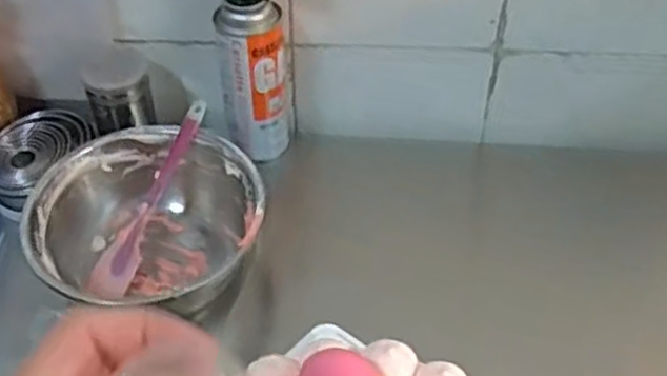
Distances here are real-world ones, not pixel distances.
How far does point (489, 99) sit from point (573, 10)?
0.389 ft

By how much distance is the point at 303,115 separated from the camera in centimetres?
86.4

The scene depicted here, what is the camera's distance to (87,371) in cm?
23.0

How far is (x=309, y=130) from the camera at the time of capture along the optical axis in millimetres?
876

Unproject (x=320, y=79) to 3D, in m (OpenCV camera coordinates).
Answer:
(-0.016, -0.114, 0.837)

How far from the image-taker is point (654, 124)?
0.84 m

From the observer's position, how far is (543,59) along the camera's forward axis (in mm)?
795

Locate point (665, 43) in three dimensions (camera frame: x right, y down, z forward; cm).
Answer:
(30.0, -13.3, 77.1)

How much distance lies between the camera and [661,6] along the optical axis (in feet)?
2.45

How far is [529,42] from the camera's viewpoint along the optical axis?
0.78 m

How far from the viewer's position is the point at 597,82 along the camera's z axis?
80.7 centimetres

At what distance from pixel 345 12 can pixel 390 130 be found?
0.487 feet

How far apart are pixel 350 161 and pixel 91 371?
0.67 m

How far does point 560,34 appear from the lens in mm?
777

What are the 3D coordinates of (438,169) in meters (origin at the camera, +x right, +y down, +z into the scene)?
(0.112, -0.021, 0.895)

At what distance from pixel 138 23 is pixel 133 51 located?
0.03 meters
